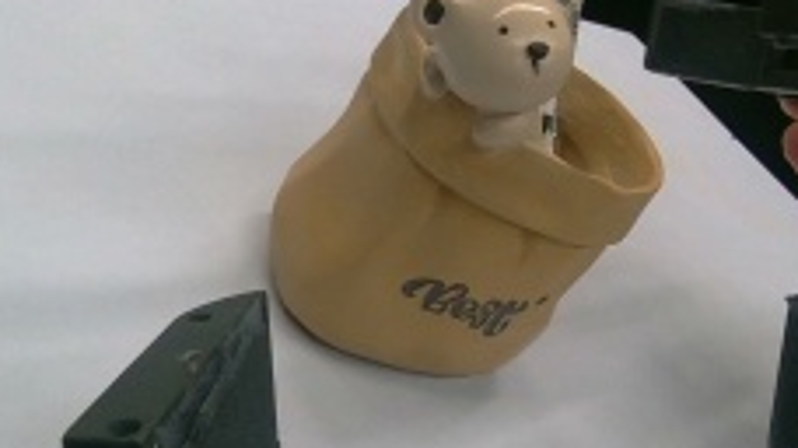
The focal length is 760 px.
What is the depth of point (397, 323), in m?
0.191
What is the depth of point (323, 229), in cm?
18.6
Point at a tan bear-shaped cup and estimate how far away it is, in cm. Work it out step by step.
Location: (446, 218)
Edges: (354, 96), (589, 261)
Size in pixels = √((589 - 354)² + (261 - 96)²) = 287 px
Real size ≈ 7.1 cm
Distance = focal length · real size / size in pixels = 760 · 7.1 / 287 = 18.8 cm
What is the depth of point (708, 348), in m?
0.322
